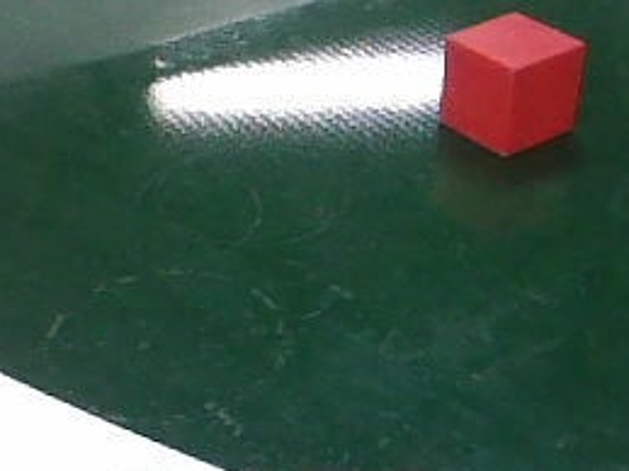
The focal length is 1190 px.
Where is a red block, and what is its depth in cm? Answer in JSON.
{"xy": [513, 71], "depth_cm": 40.5}
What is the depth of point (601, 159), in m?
0.421
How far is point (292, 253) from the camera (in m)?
0.376
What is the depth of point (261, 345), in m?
0.338
